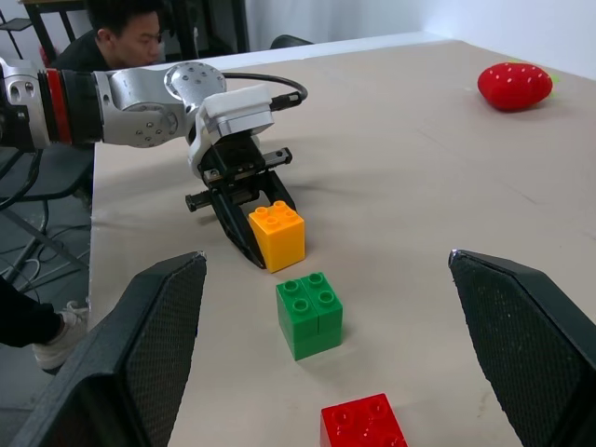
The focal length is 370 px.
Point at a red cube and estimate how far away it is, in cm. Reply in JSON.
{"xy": [363, 423], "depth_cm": 14.7}
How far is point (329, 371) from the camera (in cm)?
20.7
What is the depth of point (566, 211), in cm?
31.5
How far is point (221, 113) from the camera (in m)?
0.25
